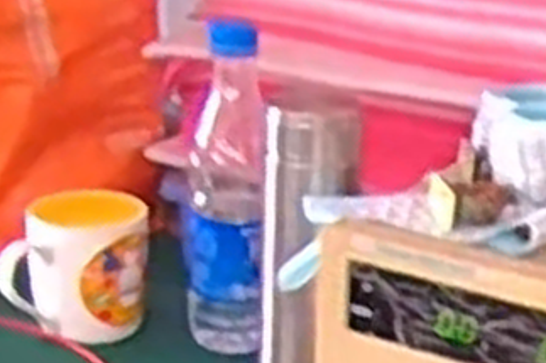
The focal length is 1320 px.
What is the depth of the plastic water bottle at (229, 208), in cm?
92.2
